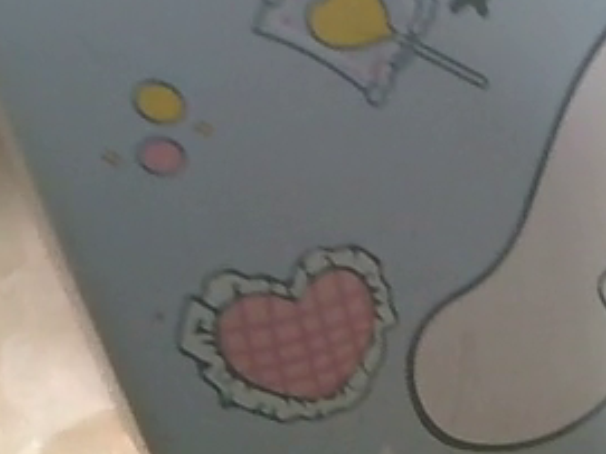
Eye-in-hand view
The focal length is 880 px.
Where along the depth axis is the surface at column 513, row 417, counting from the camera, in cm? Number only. 9.1
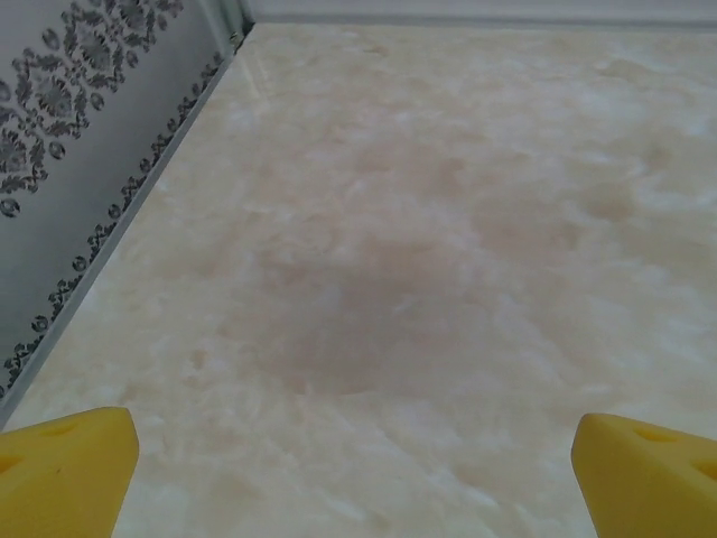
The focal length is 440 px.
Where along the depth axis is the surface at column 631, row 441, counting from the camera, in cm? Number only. 7.7
